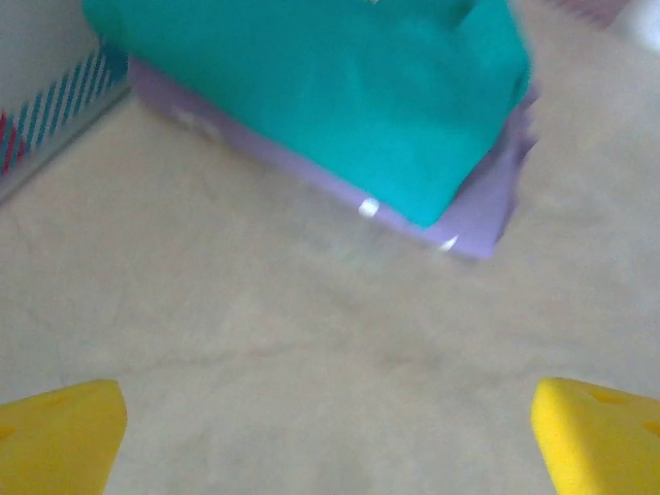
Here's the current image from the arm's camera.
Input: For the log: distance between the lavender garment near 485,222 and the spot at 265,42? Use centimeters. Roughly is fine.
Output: 15 centimetres.
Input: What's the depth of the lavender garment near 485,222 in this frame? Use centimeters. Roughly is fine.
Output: 23 centimetres.
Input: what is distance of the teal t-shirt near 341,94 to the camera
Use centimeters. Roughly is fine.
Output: 20 centimetres.
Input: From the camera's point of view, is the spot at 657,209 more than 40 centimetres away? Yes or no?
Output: No.
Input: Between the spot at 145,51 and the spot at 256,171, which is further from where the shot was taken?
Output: The spot at 256,171.
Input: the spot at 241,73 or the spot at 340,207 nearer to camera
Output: The spot at 241,73.
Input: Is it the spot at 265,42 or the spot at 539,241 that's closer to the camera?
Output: The spot at 265,42.
